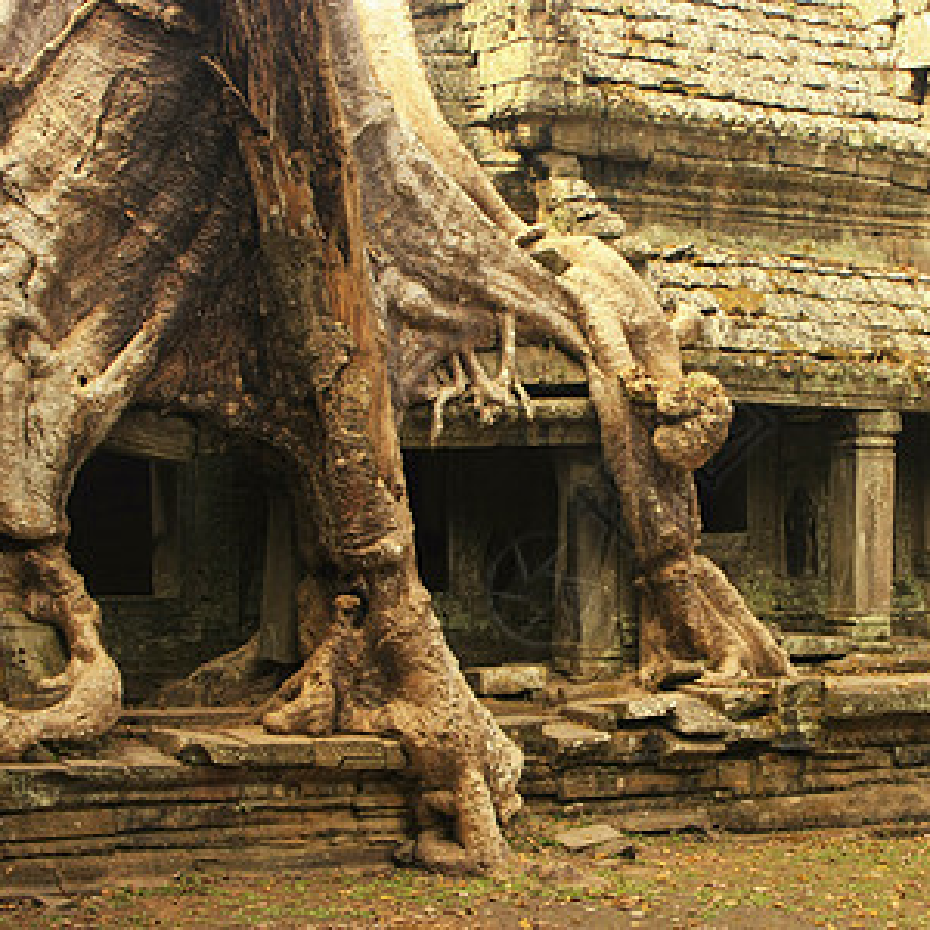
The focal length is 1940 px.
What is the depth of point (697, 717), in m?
11.59
